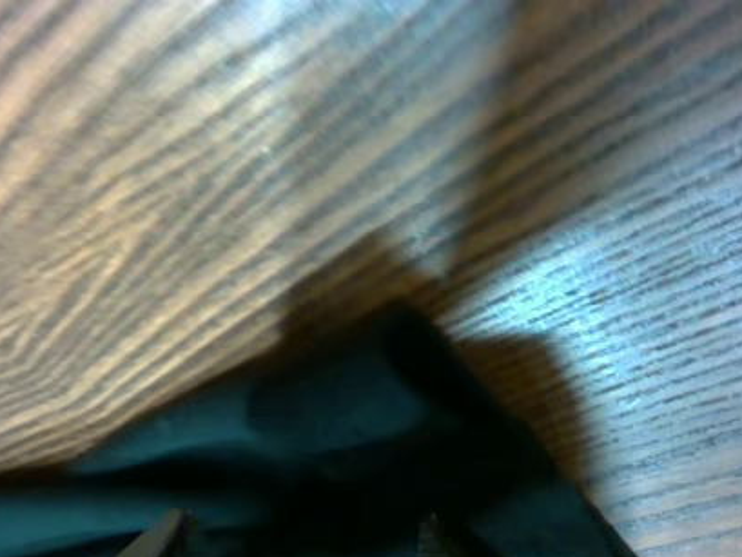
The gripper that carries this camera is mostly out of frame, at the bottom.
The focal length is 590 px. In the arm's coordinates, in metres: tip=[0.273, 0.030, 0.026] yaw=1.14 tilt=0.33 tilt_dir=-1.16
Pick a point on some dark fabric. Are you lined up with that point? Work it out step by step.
Dark fabric: pixel (340, 443)
Going straight down, the gripper lands at: (340, 416)
Error right in the picture ≈ 0.000 m
Error up in the picture ≈ -0.009 m
Picture right, in the arm's axes = (cos(yaw), sin(yaw)) = (cos(1.14), sin(1.14)) = (0.418, 0.909)
Picture up, in the arm's axes = (-sin(yaw), cos(yaw)) = (-0.909, 0.418)
Move = error right × picture right + error up × picture up = 0.000 × (0.418, 0.909) + (-0.009) × (-0.909, 0.418) = (0.008, -0.004) m
New position = tip + move = (0.273, 0.030) + (0.008, -0.004) = (0.281, 0.026) m
Distance to move = √(0.008² + (-0.004)²) = 0.009 m
Lined up (within 0.02 m)? 0.009 < 0.02, so yes
